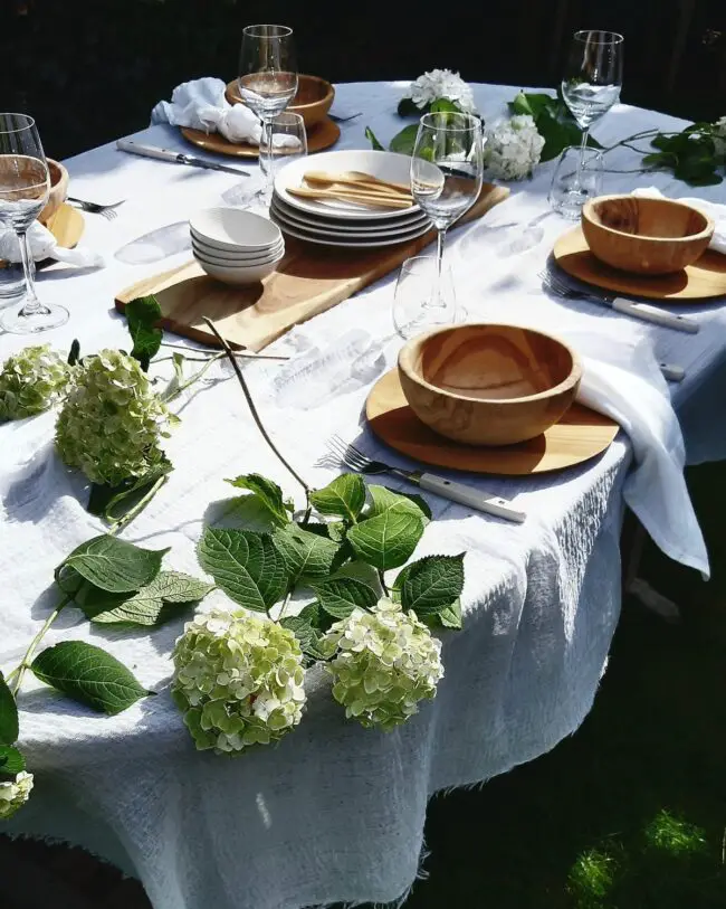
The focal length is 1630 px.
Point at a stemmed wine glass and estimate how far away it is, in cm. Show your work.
Pixel: (445, 177)
Endpoints: (433, 320), (451, 114)
Span in pixels = √((451 − 433)² + (320 − 114)²) = 207 px
Physical span ≈ 23.6 cm
Distance from the camera = focal length × physical span / span in pixels = 1630 × 23.6 / 207 = 185.8 cm
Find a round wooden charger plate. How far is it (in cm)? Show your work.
Pixel: (495, 461)
Endpoints: (370, 425), (604, 450)
Span in pixels = √((604 − 370)² + (450 − 425)²) = 235 px
Physical span ≈ 24.4 cm
Distance from the camera = focal length × physical span / span in pixels = 1630 × 24.4 / 235 = 169.2 cm
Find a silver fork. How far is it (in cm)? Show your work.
Pixel: (428, 482)
Endpoints: (327, 444), (524, 515)
Span in pixels = √((524 − 327)² + (515 − 444)²) = 209 px
Physical span ≈ 20.8 cm
Distance from the camera = focal length × physical span / span in pixels = 1630 × 20.8 / 209 = 162.2 cm
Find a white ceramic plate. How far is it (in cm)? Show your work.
Pixel: (345, 242)
Endpoints: (270, 216), (424, 233)
Span in pixels = √((424 − 270)² + (233 − 216)²) = 155 px
Physical span ≈ 19.8 cm
Distance from the camera = focal length × physical span / span in pixels = 1630 × 19.8 / 155 = 208.2 cm
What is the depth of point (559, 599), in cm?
161.7
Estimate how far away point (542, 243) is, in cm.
218.0
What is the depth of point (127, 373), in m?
1.541
